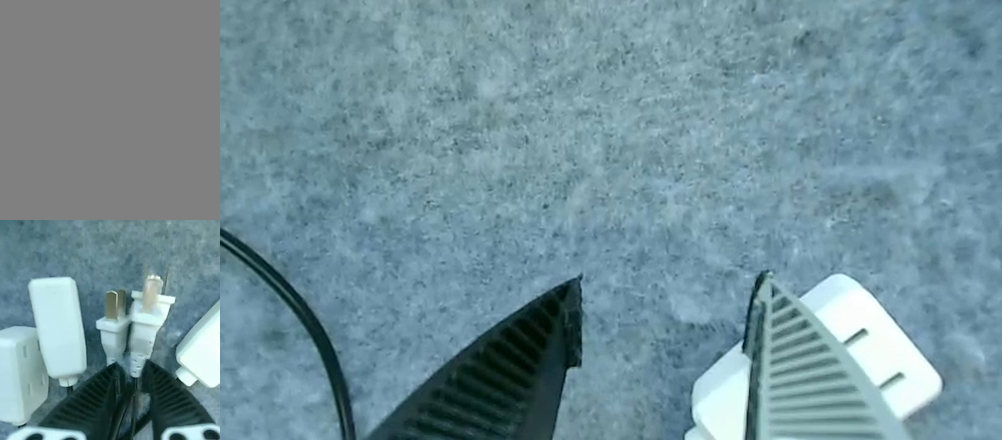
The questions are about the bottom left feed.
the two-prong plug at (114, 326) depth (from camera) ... 10.6 centimetres
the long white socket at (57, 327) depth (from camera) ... 10.1 centimetres
